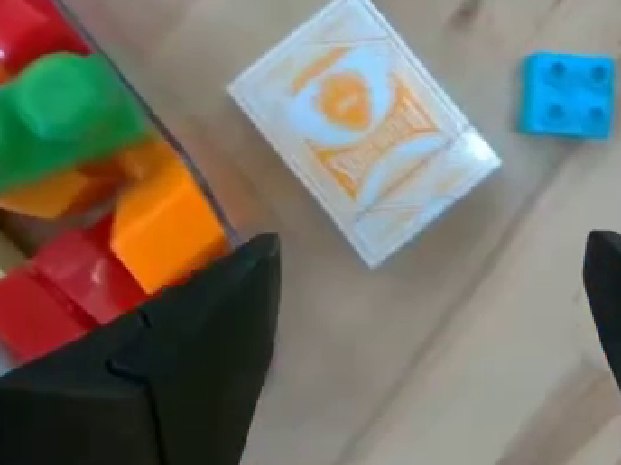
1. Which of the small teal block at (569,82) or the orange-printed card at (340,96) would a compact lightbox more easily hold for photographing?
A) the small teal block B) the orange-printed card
A
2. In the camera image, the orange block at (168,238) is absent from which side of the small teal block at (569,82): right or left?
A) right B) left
A
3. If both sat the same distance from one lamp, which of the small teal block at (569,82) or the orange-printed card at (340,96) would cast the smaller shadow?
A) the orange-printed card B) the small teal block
B
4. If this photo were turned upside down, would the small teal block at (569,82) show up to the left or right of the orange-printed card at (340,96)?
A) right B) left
B
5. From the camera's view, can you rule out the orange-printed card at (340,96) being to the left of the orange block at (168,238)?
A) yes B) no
A
